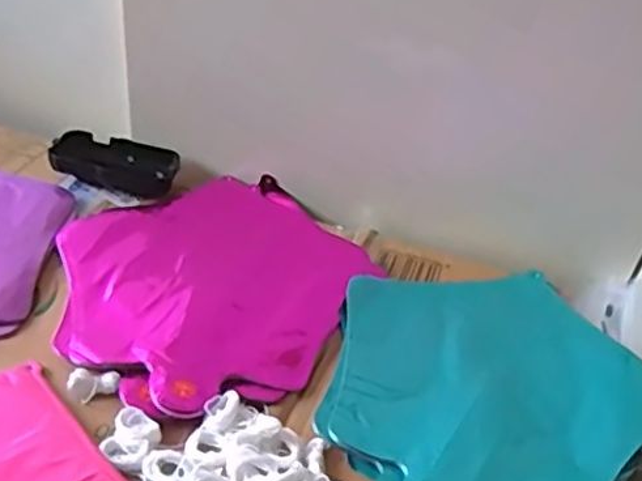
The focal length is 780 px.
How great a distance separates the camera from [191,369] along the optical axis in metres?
0.514

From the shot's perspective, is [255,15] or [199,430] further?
[255,15]

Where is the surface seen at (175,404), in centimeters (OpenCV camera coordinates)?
(-9.3, 10.5, 49.1)

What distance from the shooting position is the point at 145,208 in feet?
2.248

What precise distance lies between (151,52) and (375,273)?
275 mm

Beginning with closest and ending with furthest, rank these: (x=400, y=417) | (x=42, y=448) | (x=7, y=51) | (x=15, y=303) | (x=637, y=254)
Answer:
1. (x=42, y=448)
2. (x=400, y=417)
3. (x=15, y=303)
4. (x=637, y=254)
5. (x=7, y=51)

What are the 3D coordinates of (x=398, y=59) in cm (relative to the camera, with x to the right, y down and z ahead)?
(6.5, -15.2, 68.3)

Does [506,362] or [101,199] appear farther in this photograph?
[101,199]

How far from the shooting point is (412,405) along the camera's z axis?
1.701 ft

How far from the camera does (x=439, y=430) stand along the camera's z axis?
50.1 cm

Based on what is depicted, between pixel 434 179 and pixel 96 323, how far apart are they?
0.326m

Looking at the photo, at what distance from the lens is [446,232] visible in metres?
0.711

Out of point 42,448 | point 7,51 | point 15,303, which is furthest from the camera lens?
point 7,51

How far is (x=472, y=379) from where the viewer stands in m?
0.547

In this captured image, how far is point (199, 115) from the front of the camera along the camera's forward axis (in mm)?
710

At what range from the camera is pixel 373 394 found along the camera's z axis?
1.734 feet

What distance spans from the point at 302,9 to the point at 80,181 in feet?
0.808

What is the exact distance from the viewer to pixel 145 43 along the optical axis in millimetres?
685

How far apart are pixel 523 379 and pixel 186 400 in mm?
238

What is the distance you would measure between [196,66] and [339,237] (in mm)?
193

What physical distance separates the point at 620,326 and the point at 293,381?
0.276 metres

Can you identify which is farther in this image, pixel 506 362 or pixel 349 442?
pixel 506 362

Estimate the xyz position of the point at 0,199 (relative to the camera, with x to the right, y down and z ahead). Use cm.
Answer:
(-27.1, -3.4, 65.7)
